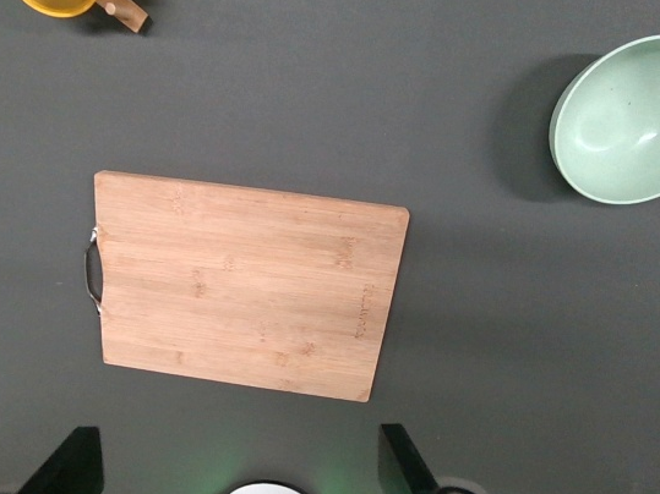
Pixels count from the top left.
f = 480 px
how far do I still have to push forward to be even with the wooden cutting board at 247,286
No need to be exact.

367 millimeters.

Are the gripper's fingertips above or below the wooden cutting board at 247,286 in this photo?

Below.

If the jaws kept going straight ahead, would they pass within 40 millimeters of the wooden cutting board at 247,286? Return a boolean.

True

